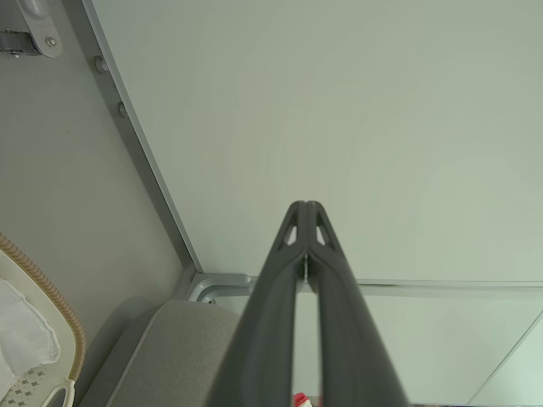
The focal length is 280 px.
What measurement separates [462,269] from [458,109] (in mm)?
487

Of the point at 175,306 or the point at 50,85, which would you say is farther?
the point at 175,306

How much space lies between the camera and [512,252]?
65.9 centimetres

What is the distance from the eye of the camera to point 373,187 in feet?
2.055

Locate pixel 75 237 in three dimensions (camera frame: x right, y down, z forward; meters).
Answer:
(-0.389, 0.067, 0.577)

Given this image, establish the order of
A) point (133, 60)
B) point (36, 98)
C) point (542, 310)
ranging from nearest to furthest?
1. point (36, 98)
2. point (133, 60)
3. point (542, 310)

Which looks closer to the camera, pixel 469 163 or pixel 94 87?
pixel 469 163

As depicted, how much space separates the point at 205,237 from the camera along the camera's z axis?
82.9 cm

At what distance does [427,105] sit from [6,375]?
2.619ft

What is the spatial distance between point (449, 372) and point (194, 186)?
4.205ft

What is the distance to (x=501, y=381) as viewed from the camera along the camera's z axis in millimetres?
1079

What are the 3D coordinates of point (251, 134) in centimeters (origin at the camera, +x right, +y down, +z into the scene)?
(-4.2, -15.1, 60.3)

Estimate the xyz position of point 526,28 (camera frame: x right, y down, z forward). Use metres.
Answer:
(0.415, -0.286, 0.382)

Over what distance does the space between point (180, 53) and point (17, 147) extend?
316 mm

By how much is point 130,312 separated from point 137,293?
0.159 ft

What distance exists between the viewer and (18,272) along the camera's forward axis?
13.62 inches

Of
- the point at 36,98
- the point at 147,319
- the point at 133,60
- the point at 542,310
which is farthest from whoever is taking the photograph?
the point at 542,310

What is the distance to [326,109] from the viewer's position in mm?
537

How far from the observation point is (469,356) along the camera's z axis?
100.6 cm

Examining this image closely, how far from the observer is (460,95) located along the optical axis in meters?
0.465

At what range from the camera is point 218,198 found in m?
0.729

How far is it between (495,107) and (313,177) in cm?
38.4

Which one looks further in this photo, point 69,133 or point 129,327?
point 129,327
